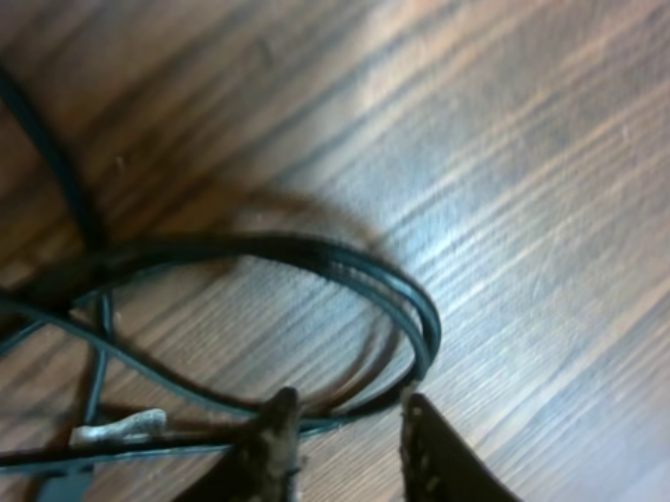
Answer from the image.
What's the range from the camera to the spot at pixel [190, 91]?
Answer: About 0.091 m
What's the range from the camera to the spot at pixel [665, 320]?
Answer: About 0.164 m
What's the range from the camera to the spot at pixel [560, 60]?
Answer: About 0.107 m
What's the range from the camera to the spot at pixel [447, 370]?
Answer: About 0.147 m
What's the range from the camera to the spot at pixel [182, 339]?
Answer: About 0.117 m
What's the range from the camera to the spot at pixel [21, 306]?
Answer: About 0.100 m
